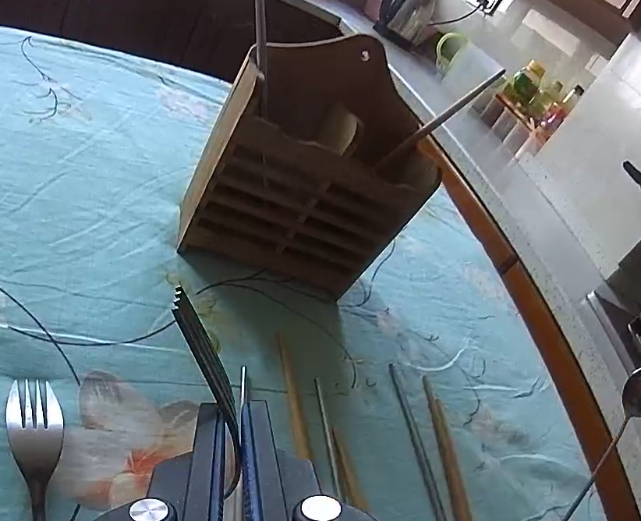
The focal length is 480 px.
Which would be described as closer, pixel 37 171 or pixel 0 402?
pixel 0 402

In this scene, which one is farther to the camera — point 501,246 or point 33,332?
point 501,246

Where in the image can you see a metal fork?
(197,329)

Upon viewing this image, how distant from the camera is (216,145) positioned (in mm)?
342

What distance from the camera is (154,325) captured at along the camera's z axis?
0.976ft

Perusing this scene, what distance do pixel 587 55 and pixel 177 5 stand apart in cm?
126.4

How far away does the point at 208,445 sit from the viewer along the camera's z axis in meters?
0.097

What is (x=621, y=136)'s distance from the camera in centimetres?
96.2

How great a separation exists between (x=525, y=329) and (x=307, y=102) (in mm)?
411

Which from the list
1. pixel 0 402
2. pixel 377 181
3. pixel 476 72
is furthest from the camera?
pixel 476 72

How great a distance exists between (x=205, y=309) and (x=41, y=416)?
14.3 centimetres

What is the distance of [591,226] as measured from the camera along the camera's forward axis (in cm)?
99.3

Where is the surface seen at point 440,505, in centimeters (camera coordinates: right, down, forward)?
(9.3, 17.2, 31.7)

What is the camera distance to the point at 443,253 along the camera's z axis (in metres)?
0.602

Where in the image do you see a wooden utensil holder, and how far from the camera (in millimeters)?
(302, 204), 359 millimeters

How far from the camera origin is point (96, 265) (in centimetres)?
30.5

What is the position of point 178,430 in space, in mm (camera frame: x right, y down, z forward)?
(-78, 96, 257)

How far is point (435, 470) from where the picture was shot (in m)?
0.342

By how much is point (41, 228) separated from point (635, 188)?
1.077m
